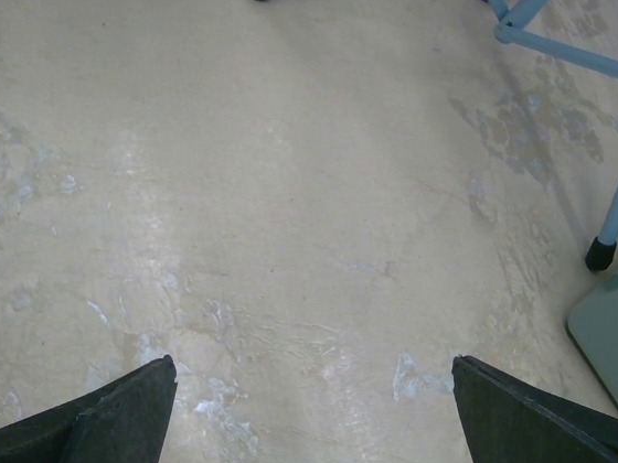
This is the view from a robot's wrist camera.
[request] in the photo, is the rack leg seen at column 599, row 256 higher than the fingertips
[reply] yes
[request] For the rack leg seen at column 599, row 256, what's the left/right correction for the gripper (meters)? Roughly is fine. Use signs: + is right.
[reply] 0.24
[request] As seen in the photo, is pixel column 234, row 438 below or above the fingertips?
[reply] below
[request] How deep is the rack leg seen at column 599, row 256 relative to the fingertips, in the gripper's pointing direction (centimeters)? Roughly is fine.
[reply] 21
